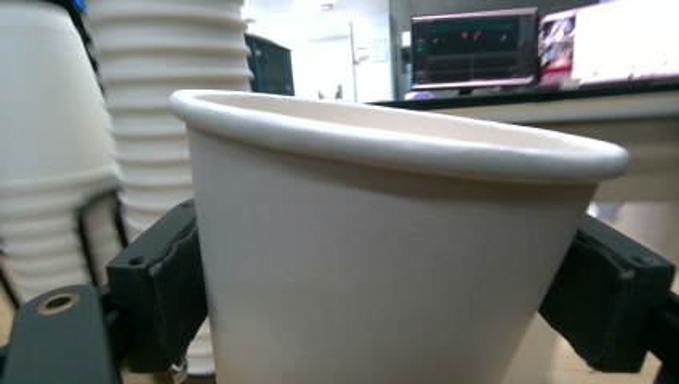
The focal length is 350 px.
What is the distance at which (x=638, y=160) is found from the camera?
1376 mm

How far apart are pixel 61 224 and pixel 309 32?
4660 millimetres

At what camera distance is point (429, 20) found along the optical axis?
169.0 centimetres

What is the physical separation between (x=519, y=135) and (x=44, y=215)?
0.266 metres

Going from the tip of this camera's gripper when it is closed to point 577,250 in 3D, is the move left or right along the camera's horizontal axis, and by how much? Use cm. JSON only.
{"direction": "right", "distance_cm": 3.9}

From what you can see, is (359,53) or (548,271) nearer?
(548,271)

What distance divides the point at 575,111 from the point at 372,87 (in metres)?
3.412

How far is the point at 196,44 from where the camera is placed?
0.577 ft

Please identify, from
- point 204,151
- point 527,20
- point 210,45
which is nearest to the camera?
point 204,151

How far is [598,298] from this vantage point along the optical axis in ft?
0.216

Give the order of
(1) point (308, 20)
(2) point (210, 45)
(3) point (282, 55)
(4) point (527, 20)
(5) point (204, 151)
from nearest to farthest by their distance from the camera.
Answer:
1. (5) point (204, 151)
2. (2) point (210, 45)
3. (4) point (527, 20)
4. (3) point (282, 55)
5. (1) point (308, 20)

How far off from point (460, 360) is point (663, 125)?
178.3 cm

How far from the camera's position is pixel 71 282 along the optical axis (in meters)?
0.231

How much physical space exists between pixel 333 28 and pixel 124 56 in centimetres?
465.4

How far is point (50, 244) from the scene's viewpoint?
0.222m

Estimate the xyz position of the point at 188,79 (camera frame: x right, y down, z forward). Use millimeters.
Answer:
(-77, -58, 178)

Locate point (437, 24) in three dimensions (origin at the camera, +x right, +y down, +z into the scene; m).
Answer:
(0.488, -0.817, 1.694)

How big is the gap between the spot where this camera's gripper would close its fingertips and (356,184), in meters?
0.067

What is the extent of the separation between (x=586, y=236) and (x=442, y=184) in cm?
4.5

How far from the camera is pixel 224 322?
0.226 ft

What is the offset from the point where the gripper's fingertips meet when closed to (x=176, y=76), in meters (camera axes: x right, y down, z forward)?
(-0.090, -0.065, 0.062)

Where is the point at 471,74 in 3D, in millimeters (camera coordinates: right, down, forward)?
(672, -592, 1747)

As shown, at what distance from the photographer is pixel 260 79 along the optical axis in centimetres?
164.3

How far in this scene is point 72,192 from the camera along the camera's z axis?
0.730 feet

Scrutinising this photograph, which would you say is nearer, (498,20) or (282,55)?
(498,20)

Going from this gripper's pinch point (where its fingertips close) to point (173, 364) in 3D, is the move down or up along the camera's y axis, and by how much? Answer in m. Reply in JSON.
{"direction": "down", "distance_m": 0.027}

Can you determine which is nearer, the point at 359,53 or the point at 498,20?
the point at 498,20
